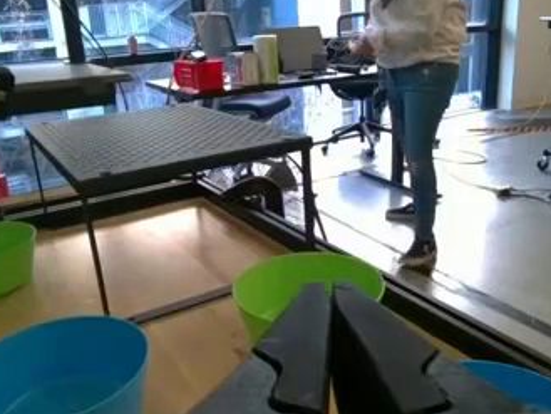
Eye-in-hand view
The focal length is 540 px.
The blue bowl seen at (61,374), left or right of the fingertips, and how much? (Unit: inches) A rough figure will do.

left: 7 inches

Could you estimate how far the green mini bowl seen at (273,282) is from the camera? (Unit: inches) A rough figure will do.

19 inches

Is the target, the green mini bowl seen at (273,282), left or right of where the fingers are?

left

Along the gripper frame's vertical axis, how far is the blue bowl seen at (61,374) from where the gripper points? (Unit: inches) A rough figure will do.

down: 8 inches

how far ahead of the gripper tips is the blue bowl seen at (61,374) along its axis
(Unit: inches) A rough figure will do.

9 inches

